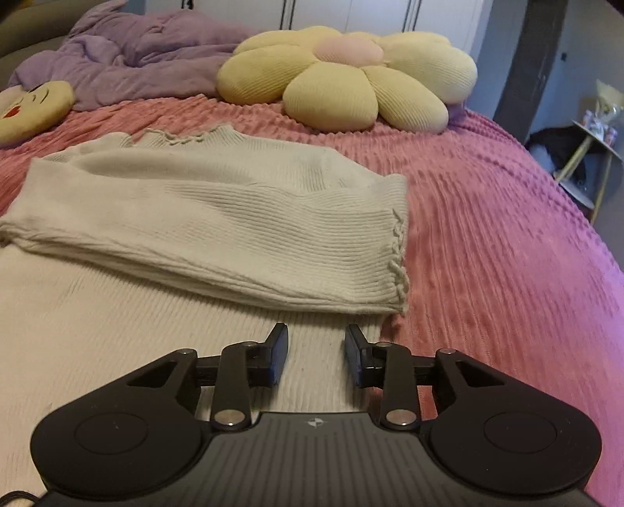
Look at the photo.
Relative to the camera, point (x=238, y=120) sits at a depth of 387 millimeters.
Looking at the flower cushion near (x=351, y=82) and the sleeve near (x=242, y=250), the camera sits closer to the sleeve.
Taking depth into account, the flower cushion near (x=351, y=82) and point (x=238, y=120) are 195 millimeters apart.
Point (x=421, y=268) sits 205 millimeters from the camera.
Taking depth into account, point (x=159, y=126) and the sleeve near (x=242, y=250) are 319 millimeters apart.
The distance separating point (x=104, y=326) and point (x=421, y=268) is roughly 212 millimeters.
Point (x=426, y=291) appears at a camera distance of 190 millimeters.
